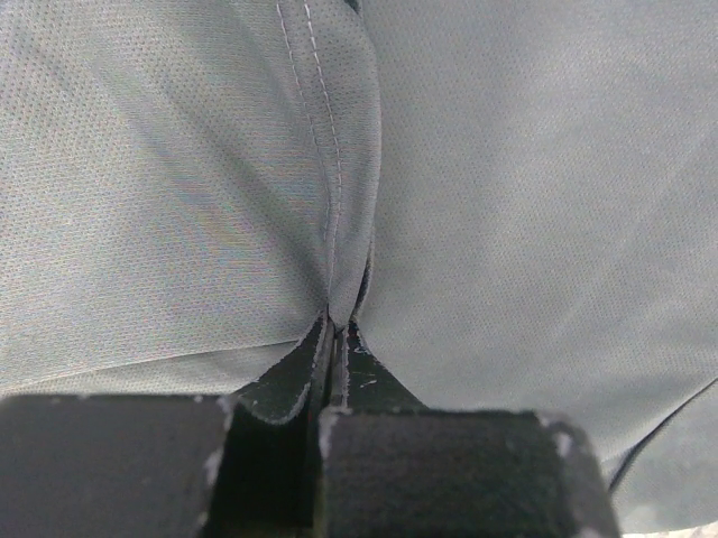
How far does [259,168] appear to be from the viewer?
5.27 inches

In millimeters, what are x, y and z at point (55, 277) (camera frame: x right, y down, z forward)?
(-100, 2, 144)

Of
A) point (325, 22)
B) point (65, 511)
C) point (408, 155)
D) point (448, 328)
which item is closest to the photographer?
point (65, 511)

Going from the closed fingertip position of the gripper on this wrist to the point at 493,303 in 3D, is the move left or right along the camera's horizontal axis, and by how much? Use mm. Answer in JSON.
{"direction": "right", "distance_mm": 55}

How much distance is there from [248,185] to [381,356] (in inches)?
3.08

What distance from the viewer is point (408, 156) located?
0.445ft

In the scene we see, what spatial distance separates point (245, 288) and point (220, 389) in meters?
0.041

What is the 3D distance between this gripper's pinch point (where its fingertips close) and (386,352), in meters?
0.026

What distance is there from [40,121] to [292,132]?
7.2 cm

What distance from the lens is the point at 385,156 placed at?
0.443 ft

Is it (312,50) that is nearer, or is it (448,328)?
(312,50)

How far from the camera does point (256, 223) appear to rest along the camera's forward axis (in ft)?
0.460

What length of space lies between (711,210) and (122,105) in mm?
192

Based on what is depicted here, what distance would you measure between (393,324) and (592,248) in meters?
0.075

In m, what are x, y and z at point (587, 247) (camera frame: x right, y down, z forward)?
(0.080, -0.009, 0.152)

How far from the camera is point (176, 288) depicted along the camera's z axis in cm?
14.6

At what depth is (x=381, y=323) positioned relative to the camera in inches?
6.25

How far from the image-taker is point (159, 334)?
150 mm

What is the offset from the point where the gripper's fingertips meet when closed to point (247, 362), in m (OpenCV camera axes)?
(-0.033, 0.015, 0.007)

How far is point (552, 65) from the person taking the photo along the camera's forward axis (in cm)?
12.7

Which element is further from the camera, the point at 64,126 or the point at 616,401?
the point at 616,401

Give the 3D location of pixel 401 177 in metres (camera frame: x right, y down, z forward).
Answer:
(0.014, -0.030, 0.138)

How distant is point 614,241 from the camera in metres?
0.152

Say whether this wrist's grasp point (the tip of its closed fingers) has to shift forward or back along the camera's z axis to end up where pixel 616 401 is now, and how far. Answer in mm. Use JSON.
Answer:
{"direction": "forward", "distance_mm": 32}

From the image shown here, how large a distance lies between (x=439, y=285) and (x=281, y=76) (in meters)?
0.084

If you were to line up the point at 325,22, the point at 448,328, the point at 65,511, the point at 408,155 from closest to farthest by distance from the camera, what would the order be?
the point at 65,511 → the point at 325,22 → the point at 408,155 → the point at 448,328
